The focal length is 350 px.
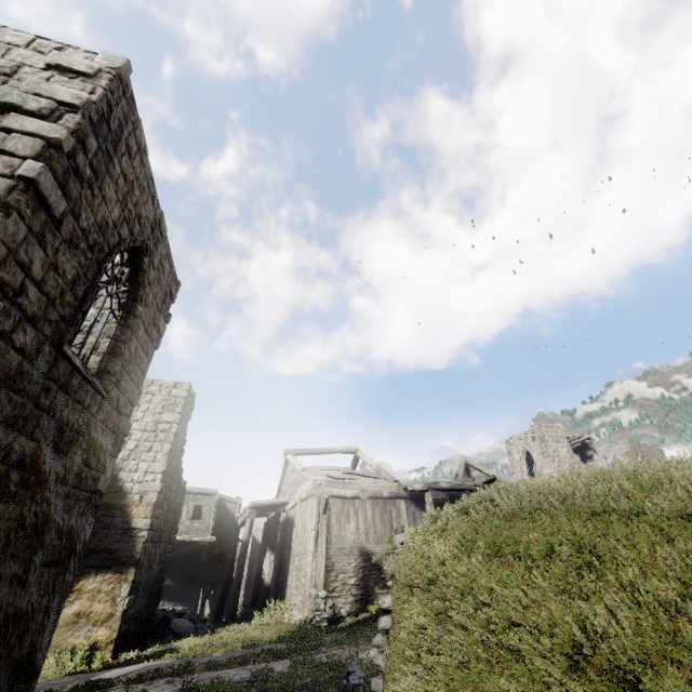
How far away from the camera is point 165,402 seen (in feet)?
51.6

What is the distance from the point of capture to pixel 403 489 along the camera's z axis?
18.3 meters

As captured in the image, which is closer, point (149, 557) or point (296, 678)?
point (296, 678)

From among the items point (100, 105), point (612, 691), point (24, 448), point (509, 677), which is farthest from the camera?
point (100, 105)

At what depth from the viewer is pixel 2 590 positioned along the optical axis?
16.0ft

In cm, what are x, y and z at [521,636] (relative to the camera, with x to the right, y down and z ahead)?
(124, 205, 244)

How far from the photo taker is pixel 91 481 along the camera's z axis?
7.04 meters

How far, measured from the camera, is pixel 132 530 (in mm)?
13195

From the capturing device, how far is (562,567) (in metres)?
2.61

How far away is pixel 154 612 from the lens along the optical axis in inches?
606

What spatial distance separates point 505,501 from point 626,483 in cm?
151

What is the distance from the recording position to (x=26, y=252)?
14.1 feet

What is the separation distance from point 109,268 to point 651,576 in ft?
40.4

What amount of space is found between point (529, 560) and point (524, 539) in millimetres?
282

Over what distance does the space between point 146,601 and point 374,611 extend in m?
9.58

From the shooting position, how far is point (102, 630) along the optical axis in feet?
38.3

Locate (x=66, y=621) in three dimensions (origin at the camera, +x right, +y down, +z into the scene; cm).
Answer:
(-936, 921, 1159)

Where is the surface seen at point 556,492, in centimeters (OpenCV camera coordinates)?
(221, 154, 364)

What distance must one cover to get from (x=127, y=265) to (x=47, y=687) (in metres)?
11.1

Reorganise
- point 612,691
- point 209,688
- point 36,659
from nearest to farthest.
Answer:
point 612,691 → point 36,659 → point 209,688

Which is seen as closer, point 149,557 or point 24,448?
point 24,448

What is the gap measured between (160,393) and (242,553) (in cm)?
964
